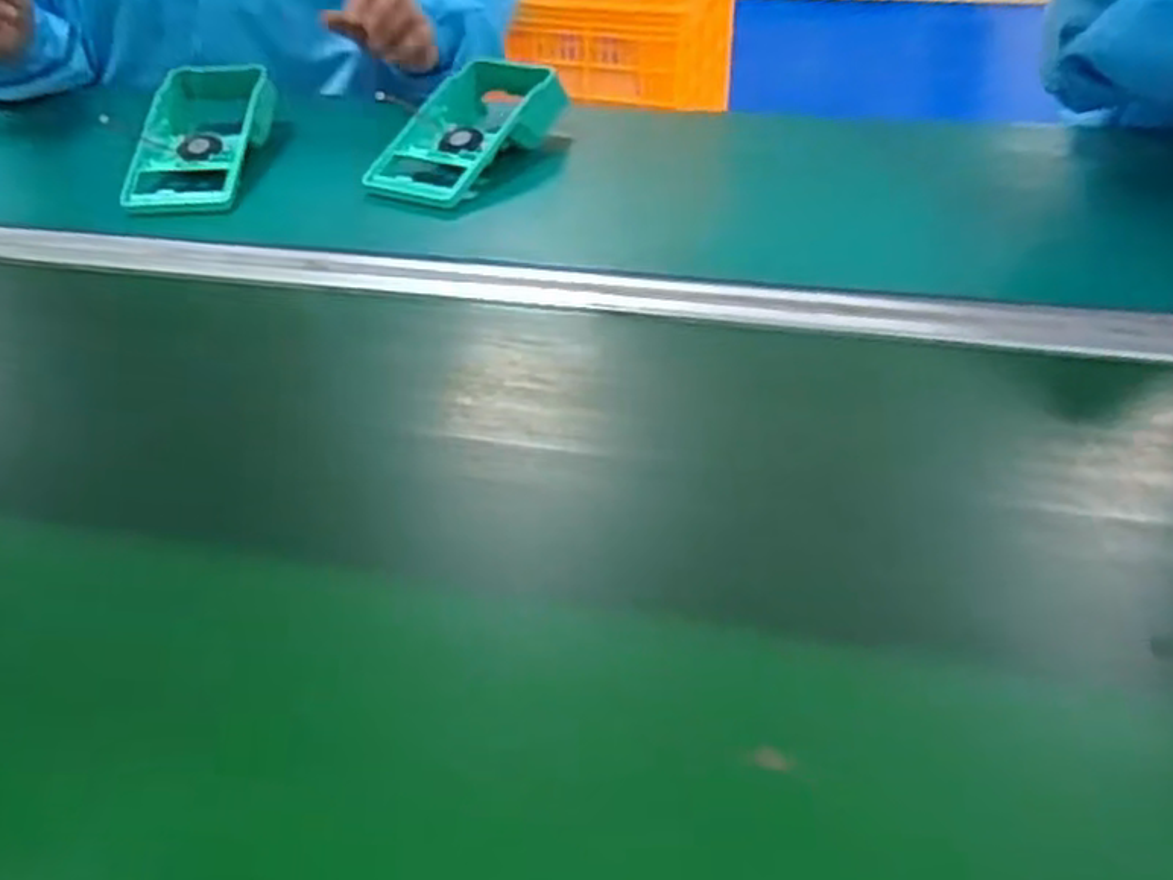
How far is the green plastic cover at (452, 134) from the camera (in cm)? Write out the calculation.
Endpoints: (380, 197), (551, 69)
True size ~ 16.7 cm
Apparent size = sqrt((551 - 380)**2 + (197 - 69)**2) = 214 px
Focal length ~ 1060 px
Distance = focal length * true size / apparent size = 1060 * 16.7 / 214 = 82.7 cm
